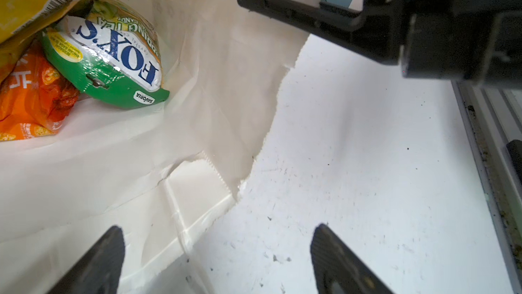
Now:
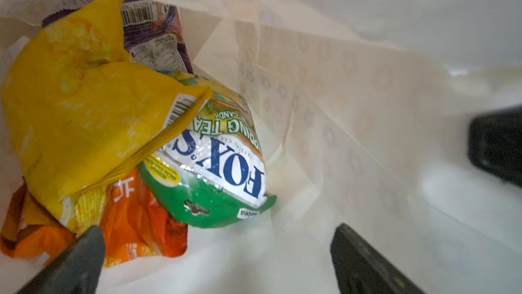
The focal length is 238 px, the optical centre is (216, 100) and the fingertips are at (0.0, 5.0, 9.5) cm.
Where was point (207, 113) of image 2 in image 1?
[110, 17]
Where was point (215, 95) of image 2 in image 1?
[117, 3]
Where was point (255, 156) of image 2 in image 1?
[150, 54]
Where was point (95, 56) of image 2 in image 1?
out of view
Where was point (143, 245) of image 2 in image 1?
[36, 125]
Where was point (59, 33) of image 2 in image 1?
out of view
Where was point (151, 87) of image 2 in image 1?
out of view
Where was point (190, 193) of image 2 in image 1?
[91, 69]
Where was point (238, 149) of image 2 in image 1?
[135, 44]
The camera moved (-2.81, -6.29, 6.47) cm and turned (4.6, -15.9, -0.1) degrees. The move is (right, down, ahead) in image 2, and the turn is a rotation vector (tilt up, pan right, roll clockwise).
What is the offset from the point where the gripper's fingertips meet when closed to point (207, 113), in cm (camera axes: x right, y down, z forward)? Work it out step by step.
Match in image 1: (110, 17)
Lens distortion: small, but non-square pixels can throw off triangulation
Depth by eye ~ 16.5 cm
Right of the camera = (x - centre x) * depth / focal length = (207 - 216) * 16.5 / 238 = -0.6 cm
Down from the camera = (y - centre y) * depth / focal length = (113 - 100) * 16.5 / 238 = 0.9 cm
Offset = (right, down, depth) - fingertips = (-0.6, 0.9, 16.5) - (0.0, 5.0, 9.5) = (-0.6, -4.1, 7.0) cm
Would closing now pinch that exact spot? no
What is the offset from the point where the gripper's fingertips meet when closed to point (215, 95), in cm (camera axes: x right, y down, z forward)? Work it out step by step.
Match in image 1: (117, 3)
Lens distortion: small, but non-square pixels can throw off triangulation
Depth by eye ~ 17.9 cm
Right of the camera = (x - centre x) * depth / focal length = (215 - 216) * 17.9 / 238 = -0.1 cm
Down from the camera = (y - centre y) * depth / focal length = (95 - 100) * 17.9 / 238 = -0.4 cm
Offset = (right, down, depth) - fingertips = (-0.1, -0.4, 17.9) - (0.0, 5.0, 9.5) = (-0.1, -5.4, 8.4) cm
Would closing now pinch that exact spot? no
